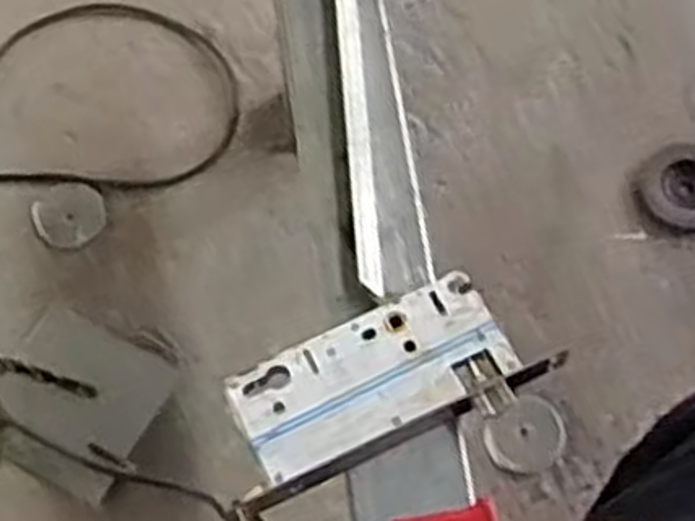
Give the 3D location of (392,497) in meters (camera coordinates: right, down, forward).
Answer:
(0.028, 0.148, 0.698)

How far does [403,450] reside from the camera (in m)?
0.701

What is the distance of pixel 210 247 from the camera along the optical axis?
1155mm

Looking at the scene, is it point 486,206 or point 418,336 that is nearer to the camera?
point 418,336

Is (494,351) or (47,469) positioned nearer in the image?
(494,351)

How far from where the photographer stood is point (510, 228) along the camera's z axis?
1.165 m

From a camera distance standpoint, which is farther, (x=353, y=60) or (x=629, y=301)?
(x=629, y=301)

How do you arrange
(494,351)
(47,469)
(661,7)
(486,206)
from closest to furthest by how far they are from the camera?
(494,351), (47,469), (486,206), (661,7)

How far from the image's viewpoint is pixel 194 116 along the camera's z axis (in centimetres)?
122.5

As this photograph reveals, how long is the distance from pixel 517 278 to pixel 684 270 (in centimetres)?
17.0

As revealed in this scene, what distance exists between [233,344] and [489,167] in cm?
33.1

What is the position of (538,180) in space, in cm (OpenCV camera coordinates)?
(20.1, -8.4, 119.0)

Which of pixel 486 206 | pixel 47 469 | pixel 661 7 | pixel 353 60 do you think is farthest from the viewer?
pixel 661 7

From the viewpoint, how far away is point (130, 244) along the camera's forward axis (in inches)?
45.71

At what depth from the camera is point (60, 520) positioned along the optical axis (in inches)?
40.49

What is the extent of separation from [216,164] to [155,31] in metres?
0.181

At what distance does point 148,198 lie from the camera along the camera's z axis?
3.884 feet

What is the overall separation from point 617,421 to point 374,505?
44.4 centimetres

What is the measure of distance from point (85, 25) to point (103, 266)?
29.6cm

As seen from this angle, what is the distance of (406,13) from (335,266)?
587 mm

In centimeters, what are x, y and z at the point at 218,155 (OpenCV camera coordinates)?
(-13.8, -11.3, 120.9)

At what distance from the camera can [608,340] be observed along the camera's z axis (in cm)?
111.0

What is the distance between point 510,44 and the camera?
127.5 cm
